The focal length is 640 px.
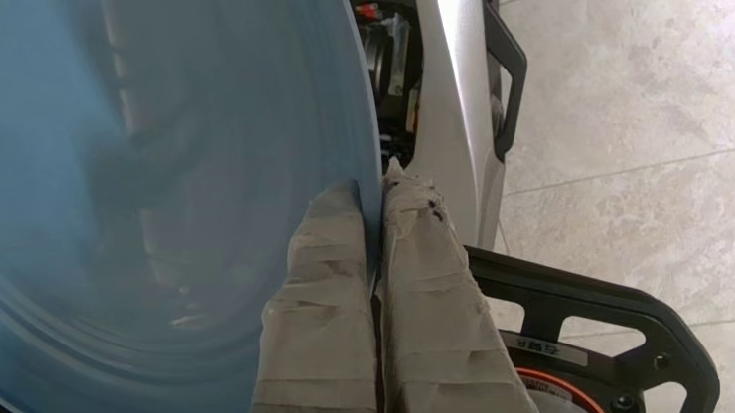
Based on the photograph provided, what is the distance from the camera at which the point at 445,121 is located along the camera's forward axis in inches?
36.83

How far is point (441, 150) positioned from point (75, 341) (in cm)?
77.6

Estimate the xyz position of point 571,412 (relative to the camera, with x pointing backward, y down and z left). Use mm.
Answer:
(-272, 87, -86)

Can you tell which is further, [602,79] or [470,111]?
[602,79]

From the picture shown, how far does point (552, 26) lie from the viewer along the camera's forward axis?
105.9cm

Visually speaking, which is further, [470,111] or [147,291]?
[470,111]

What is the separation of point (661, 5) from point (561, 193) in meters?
0.344

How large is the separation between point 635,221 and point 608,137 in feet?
0.550

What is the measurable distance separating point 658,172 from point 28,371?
1100 mm

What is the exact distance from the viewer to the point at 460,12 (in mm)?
859

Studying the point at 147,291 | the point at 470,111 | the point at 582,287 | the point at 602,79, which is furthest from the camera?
the point at 602,79

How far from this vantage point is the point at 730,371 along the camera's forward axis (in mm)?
1240

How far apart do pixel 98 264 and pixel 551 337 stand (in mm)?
198

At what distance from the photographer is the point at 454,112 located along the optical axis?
0.923 metres

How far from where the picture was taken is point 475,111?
919 millimetres

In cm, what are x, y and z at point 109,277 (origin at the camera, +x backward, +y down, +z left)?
(-21.8, 2.5, 9.1)

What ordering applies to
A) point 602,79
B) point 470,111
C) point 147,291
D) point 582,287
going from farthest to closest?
point 602,79
point 470,111
point 582,287
point 147,291

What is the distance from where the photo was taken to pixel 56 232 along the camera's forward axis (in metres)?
0.218

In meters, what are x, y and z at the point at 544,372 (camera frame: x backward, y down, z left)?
(-0.280, 0.072, -0.076)

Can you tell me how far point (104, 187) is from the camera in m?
0.214

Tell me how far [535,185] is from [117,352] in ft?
3.465

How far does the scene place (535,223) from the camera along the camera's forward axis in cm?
122.5
